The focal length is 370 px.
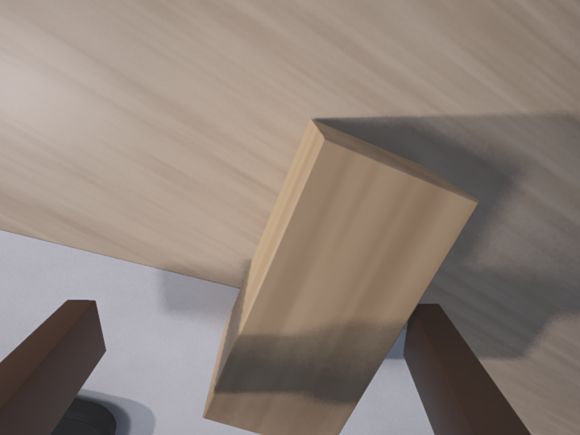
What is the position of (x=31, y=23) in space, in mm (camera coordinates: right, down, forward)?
(-66, -50, 96)

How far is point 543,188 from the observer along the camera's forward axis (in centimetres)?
11.3

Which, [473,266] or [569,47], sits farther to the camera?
[473,266]

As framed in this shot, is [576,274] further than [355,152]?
Yes

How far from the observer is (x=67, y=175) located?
4.30 inches

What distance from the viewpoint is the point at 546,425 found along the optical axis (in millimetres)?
146

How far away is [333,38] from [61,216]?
0.095 metres

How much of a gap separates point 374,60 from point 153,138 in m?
0.065

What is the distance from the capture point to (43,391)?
0.077 metres

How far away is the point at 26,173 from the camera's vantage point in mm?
109

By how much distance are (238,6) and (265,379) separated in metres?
0.093

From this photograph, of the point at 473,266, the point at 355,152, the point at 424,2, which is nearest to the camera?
the point at 355,152

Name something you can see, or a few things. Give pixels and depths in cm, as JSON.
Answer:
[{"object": "block", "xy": [331, 284], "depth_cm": 8.1}]

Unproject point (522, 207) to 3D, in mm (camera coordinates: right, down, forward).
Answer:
(72, -3, 115)

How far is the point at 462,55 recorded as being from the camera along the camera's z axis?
10.0 cm

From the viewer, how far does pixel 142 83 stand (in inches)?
3.97

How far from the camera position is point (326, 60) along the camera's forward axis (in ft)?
0.327

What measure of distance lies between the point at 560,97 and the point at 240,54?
89 mm
